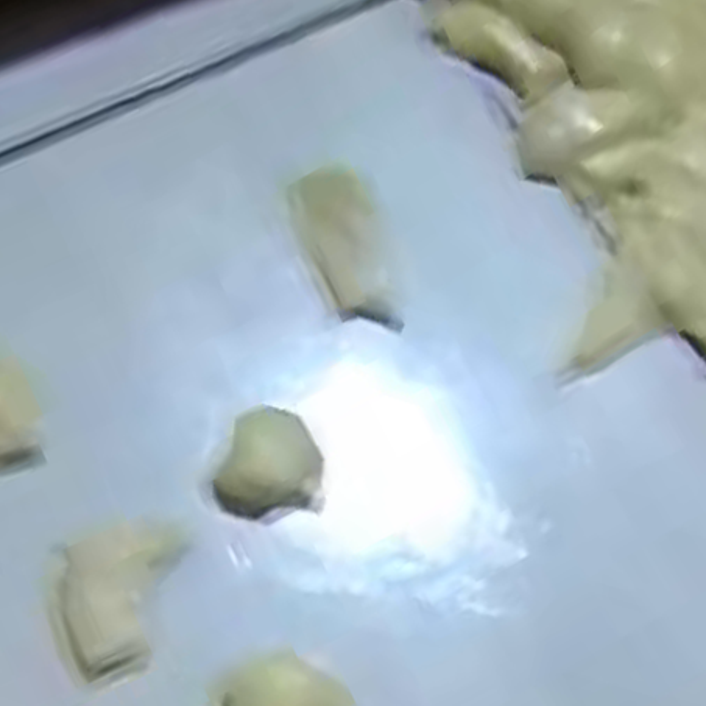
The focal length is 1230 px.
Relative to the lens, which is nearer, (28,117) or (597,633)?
(597,633)

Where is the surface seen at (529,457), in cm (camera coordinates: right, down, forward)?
(6.9, 4.2, 48.7)

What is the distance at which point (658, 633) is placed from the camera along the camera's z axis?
1.500ft

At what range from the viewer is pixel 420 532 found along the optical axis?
1.538 ft

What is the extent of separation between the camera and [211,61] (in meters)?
0.562

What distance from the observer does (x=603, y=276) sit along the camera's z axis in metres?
0.520

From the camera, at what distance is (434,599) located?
0.458 m

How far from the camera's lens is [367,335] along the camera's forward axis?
0.500 m

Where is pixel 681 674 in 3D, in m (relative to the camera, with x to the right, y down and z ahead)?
(0.120, 0.118, 0.451)

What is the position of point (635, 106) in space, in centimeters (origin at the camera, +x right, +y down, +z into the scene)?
(12.4, -10.8, 55.1)

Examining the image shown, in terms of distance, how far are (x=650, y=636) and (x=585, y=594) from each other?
28 millimetres

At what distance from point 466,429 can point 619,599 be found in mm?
87

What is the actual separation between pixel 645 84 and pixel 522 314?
0.128 metres

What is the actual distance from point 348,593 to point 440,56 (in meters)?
0.250

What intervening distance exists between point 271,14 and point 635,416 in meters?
0.247

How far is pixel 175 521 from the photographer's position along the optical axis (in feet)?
1.477

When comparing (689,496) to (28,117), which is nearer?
(689,496)

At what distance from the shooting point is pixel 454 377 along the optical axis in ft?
1.629

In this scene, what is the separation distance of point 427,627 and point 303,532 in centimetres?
5.8

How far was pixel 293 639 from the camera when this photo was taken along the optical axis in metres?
0.438
